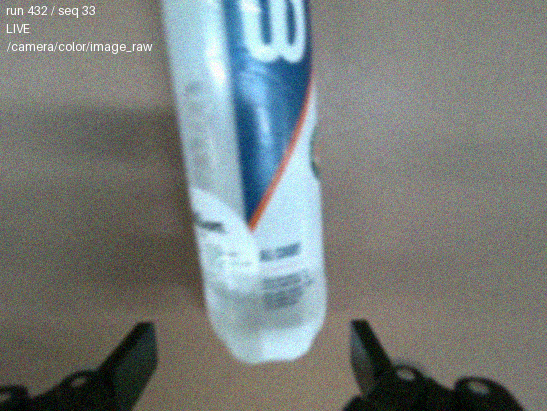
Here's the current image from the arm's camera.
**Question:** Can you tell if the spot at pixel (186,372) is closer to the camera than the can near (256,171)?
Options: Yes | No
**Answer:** No

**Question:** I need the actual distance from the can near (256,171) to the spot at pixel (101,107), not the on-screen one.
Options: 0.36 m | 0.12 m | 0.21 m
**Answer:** 0.12 m

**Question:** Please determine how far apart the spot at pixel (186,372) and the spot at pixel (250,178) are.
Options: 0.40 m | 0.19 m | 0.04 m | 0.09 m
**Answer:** 0.19 m

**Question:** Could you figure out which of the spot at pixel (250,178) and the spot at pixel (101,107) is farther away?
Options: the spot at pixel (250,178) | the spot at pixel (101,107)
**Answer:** the spot at pixel (101,107)

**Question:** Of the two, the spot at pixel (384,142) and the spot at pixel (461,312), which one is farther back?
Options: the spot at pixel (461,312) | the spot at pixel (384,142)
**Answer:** the spot at pixel (461,312)

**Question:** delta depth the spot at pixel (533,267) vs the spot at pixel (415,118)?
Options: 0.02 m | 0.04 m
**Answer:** 0.04 m

